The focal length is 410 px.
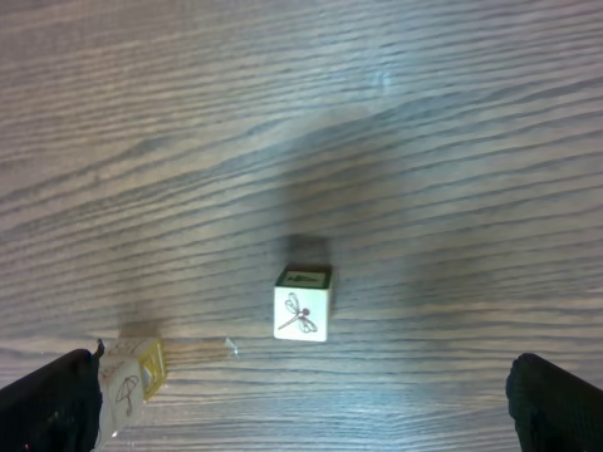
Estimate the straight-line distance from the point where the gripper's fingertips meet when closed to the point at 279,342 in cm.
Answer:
17.0

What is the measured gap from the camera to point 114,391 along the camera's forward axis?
8.56 inches

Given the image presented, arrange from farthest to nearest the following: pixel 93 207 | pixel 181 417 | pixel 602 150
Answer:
pixel 181 417 > pixel 93 207 > pixel 602 150

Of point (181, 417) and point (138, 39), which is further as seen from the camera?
point (181, 417)

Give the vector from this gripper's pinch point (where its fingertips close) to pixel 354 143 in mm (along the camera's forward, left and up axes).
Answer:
(133, -27, 81)

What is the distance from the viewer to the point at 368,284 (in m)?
0.244

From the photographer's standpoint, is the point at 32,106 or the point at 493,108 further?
the point at 32,106

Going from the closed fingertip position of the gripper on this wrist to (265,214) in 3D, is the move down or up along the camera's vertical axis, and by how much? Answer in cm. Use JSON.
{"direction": "up", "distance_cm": 4.2}

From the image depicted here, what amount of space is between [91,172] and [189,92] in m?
0.081

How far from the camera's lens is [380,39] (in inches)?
8.47

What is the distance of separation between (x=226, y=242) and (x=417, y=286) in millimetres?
118

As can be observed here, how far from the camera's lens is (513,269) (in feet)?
0.756

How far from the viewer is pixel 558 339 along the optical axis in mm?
235

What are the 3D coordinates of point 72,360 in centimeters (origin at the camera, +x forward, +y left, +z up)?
(8.4, 4.7, -2.8)

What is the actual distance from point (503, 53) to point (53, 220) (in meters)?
0.283

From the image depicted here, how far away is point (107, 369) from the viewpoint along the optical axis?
22.8 centimetres

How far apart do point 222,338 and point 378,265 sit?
11.1 centimetres

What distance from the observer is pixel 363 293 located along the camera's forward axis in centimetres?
24.6

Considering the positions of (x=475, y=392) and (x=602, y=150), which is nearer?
(x=602, y=150)

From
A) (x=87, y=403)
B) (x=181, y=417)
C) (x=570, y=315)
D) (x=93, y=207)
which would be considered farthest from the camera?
(x=181, y=417)

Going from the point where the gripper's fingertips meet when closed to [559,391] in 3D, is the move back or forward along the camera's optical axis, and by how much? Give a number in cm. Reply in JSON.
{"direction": "back", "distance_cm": 1.9}

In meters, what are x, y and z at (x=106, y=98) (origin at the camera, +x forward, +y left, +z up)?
(0.243, 0.115, 0.075)

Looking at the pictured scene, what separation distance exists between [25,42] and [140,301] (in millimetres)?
170

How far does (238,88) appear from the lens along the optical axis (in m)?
0.231

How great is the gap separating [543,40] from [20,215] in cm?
32.4

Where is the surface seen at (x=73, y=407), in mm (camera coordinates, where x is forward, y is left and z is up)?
(80, 44, -35)

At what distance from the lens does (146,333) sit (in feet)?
0.891
